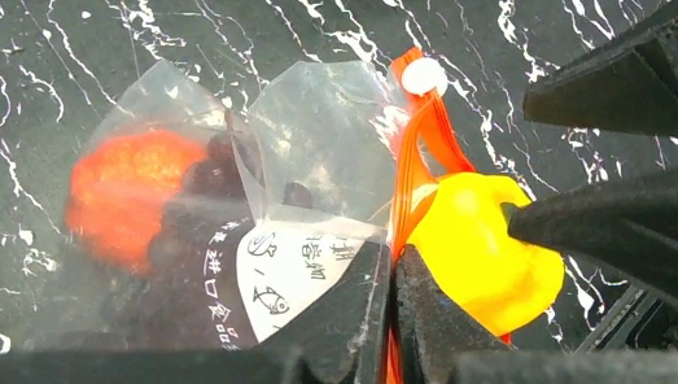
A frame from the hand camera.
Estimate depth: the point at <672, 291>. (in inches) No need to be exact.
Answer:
6 in
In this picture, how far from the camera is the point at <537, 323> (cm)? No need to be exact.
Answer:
45 cm
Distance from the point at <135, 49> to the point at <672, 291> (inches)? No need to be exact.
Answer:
14 in
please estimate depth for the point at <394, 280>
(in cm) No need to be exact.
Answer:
12 cm
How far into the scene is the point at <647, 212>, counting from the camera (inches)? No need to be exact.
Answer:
6 in
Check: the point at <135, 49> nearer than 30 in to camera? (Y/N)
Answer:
Y
